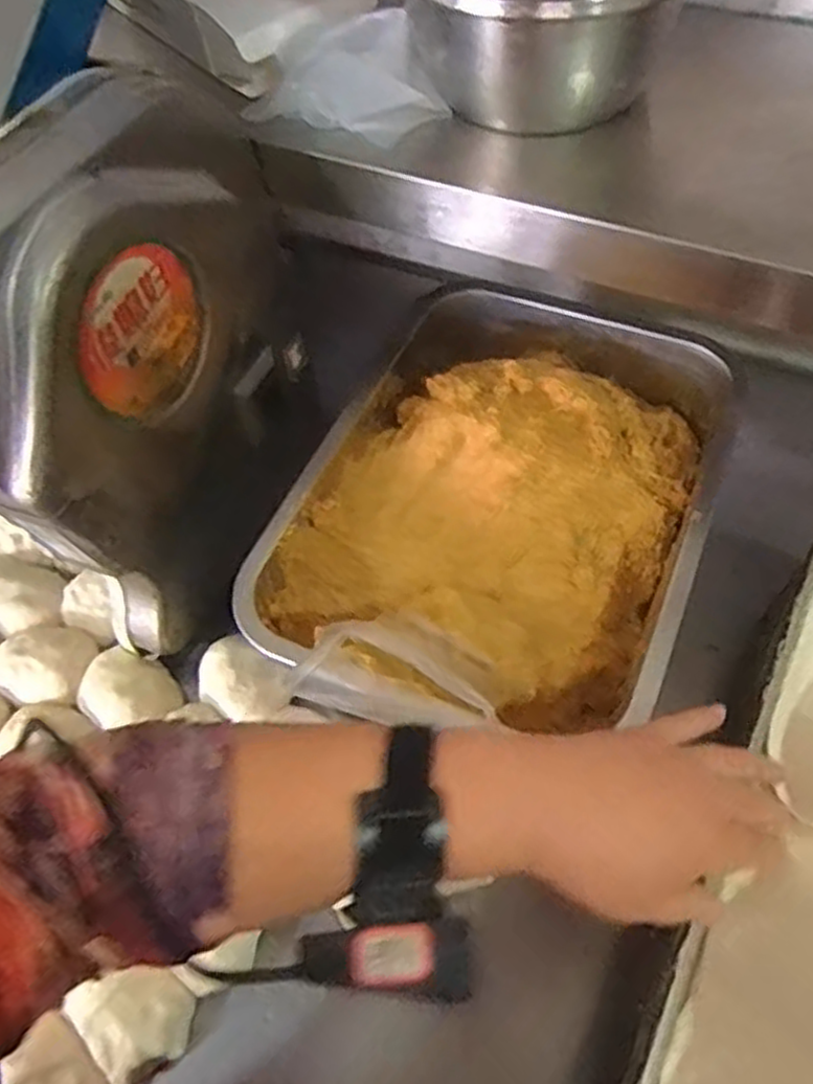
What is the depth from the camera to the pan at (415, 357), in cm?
53.8
